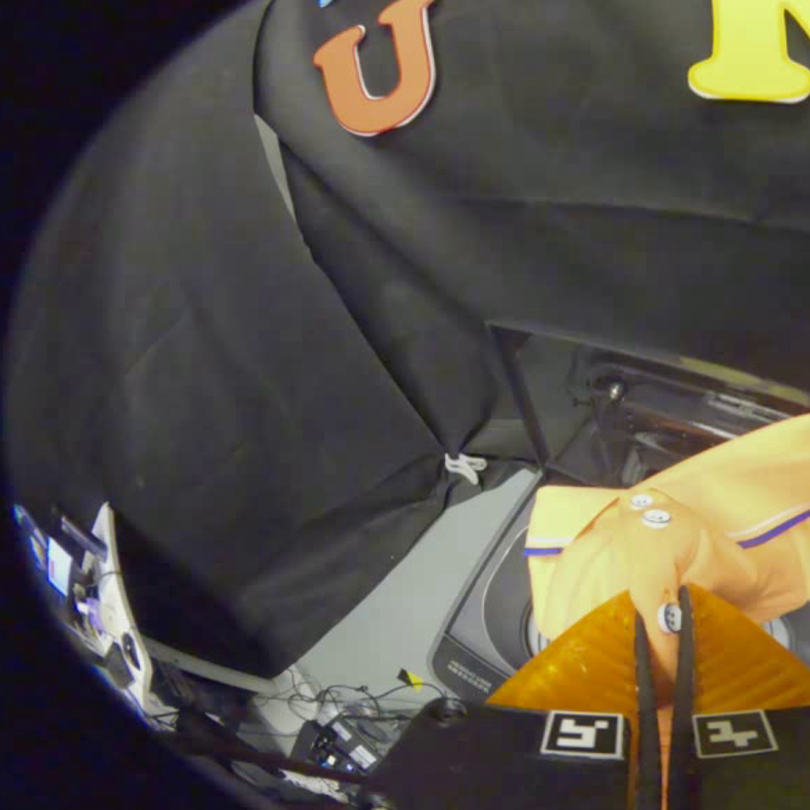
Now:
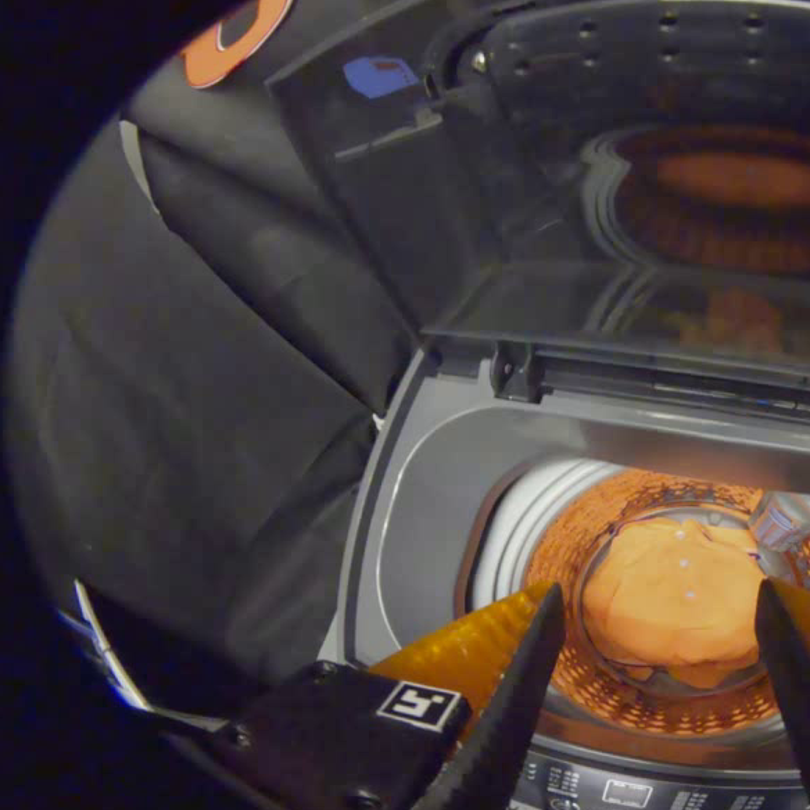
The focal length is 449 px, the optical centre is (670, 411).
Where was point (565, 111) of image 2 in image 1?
[645, 418]
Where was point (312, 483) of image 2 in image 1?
[377, 495]
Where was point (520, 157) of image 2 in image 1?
[621, 426]
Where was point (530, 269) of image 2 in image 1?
[616, 464]
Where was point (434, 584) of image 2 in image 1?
[515, 603]
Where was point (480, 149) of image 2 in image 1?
[602, 414]
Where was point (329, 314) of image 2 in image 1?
[434, 368]
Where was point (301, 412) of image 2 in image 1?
[387, 438]
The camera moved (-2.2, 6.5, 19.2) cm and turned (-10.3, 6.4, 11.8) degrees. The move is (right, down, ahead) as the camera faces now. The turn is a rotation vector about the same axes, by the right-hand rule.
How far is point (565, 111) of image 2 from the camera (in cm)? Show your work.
In image 1: (645, 418)
Lens distortion: too large to triangulate
Depth by eye ≈ 10.4 cm
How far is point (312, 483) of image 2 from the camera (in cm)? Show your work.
In image 1: (377, 495)
Lens distortion: too large to triangulate
Depth by eye ≈ 82.6 cm
